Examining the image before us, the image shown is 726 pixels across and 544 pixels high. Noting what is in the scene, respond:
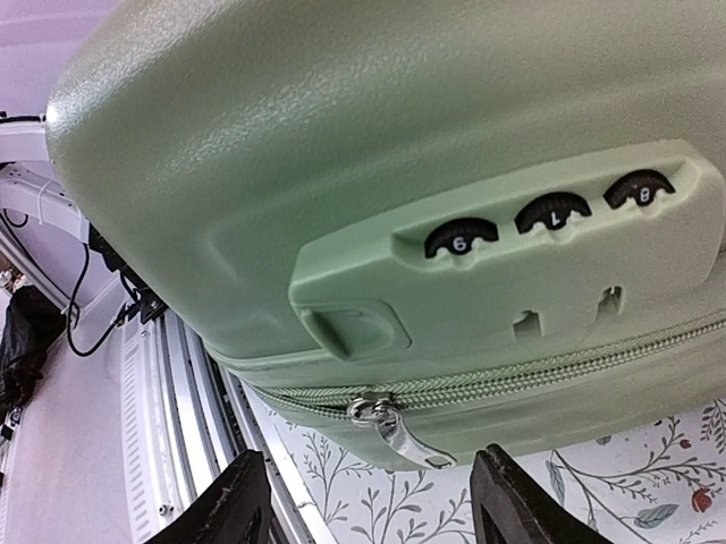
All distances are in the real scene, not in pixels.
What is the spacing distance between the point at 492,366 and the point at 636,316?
0.122 ft

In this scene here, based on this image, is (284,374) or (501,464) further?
(284,374)

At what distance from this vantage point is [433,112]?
5.4cm

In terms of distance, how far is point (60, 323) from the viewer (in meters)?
0.660

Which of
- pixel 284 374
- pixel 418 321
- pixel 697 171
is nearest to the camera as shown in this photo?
pixel 697 171

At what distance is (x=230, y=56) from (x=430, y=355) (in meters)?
0.069

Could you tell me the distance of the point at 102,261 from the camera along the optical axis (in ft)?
2.240

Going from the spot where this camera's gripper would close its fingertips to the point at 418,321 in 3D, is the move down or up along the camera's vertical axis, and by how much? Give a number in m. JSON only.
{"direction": "up", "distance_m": 0.043}

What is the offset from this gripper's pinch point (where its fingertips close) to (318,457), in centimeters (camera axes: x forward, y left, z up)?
(14.5, 3.3, -7.3)

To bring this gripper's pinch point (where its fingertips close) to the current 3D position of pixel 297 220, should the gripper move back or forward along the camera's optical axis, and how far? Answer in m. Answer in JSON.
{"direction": "back", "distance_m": 0.023}

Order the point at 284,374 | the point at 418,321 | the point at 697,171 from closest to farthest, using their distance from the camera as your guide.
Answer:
the point at 697,171 < the point at 418,321 < the point at 284,374

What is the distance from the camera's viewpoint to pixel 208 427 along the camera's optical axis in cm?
29.9

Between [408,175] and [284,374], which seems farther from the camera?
[284,374]

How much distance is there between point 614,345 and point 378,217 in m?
0.065

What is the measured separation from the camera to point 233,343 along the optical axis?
10.6 centimetres

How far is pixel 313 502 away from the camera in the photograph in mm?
214

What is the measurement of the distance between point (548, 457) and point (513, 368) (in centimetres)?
13.0

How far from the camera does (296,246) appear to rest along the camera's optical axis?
0.246 ft

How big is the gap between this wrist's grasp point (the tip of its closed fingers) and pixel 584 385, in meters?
0.065

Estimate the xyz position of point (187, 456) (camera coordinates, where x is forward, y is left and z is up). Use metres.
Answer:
(0.283, 0.153, -0.160)

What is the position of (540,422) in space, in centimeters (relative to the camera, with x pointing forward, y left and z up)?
(12.6, -6.5, -5.7)

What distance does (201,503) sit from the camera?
0.211ft

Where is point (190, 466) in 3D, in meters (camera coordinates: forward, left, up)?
(0.274, 0.147, -0.165)

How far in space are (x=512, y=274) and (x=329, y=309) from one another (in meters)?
0.033

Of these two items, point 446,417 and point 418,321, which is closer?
point 418,321

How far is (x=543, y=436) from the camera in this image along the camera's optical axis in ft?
0.465

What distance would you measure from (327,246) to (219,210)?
2.3 cm
